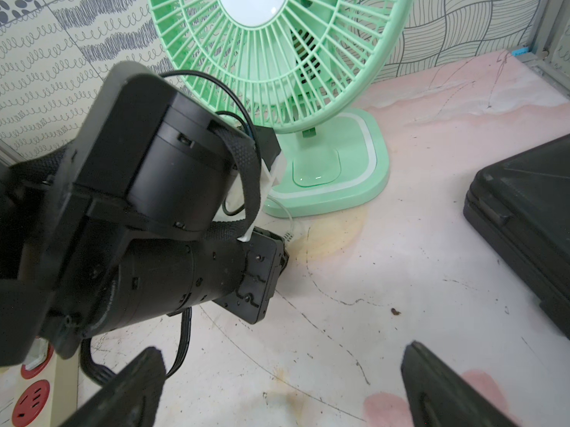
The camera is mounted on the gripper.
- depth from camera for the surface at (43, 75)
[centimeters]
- Depth: 52.2 cm.
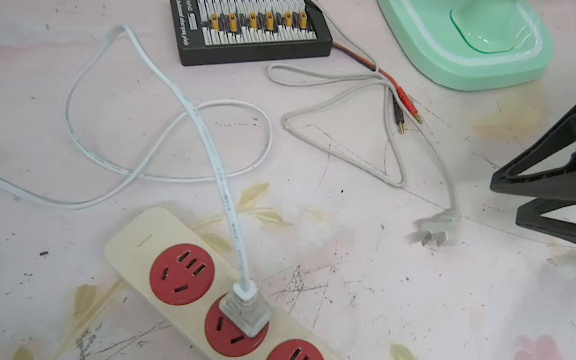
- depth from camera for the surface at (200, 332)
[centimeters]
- Depth: 22.7 cm.
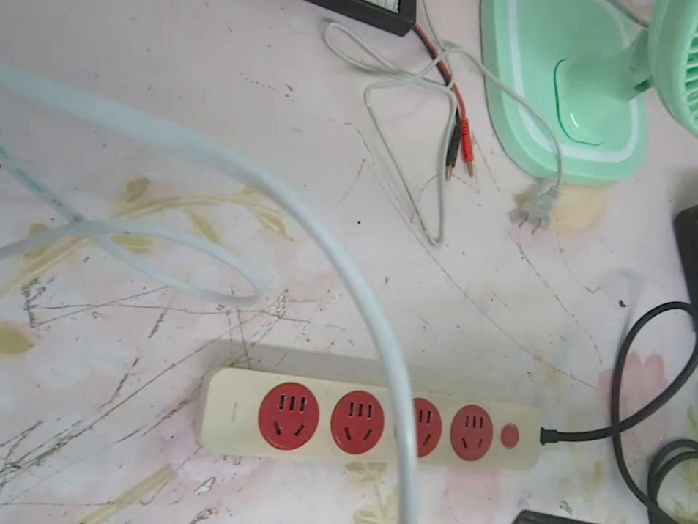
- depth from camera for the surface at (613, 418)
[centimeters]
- Depth: 43.0 cm.
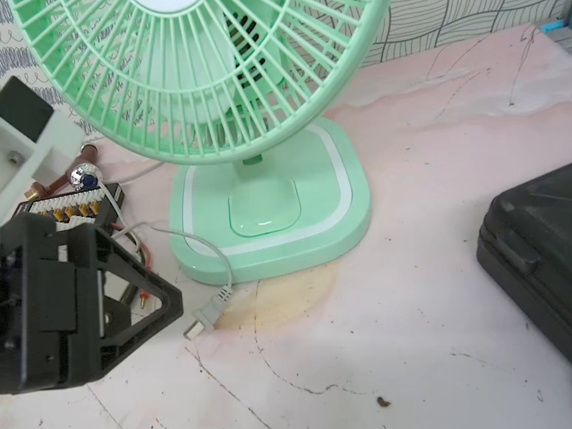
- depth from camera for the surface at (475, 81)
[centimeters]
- Depth: 46.8 cm.
